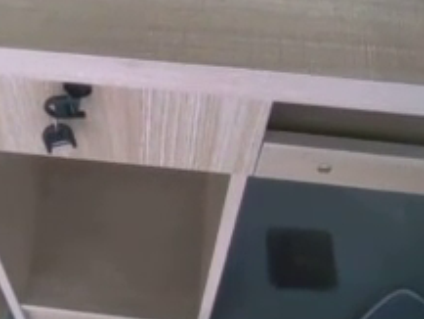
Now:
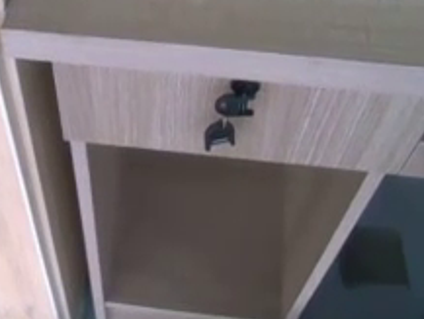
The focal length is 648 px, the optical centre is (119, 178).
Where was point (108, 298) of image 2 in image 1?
[23, 301]
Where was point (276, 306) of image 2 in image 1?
[193, 308]
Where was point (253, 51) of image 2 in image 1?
[68, 54]
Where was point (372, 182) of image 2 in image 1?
[237, 184]
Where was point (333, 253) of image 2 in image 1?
[222, 254]
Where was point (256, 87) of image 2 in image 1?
[89, 89]
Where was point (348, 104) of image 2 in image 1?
[183, 105]
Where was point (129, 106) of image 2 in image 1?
out of view
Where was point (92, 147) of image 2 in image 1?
out of view
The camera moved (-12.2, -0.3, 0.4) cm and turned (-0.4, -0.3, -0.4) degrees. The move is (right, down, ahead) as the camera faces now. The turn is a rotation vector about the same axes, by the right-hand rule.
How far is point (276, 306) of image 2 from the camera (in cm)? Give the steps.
Match in image 1: (193, 308)
Lens distortion: small
Without the rotation = (193, 308) rotated by (0.4, 0.3, 0.4) degrees = (195, 304)
Shift in x = 195 - 276 = -81 px
Pixels from centre = 195 - 119 = 76 px
Depth = (focal length * move right - pixels from centre * move ahead) / shift = (648 * (-12.2) - 76 * 0.4) / (-81) = (-7905.6 - 30.4) / (-81) = -7936 / (-81) = 98.0 cm
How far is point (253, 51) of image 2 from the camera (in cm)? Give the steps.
Match in image 1: (68, 54)
Lens distortion: small
Without the rotation = (68, 54) rotated by (0.4, 0.3, 0.4) degrees = (72, 49)
Shift in x = 72 - 253 = -181 px
Pixels from centre = 72 - 119 = -47 px
Depth = (focal length * move right - pixels from centre * move ahead) / shift = (648 * (-12.2) - (-47) * 0.4) / (-181) = (-7905.6 - (-18.8)) / (-181) = -7886.8 / (-181) = 43.6 cm
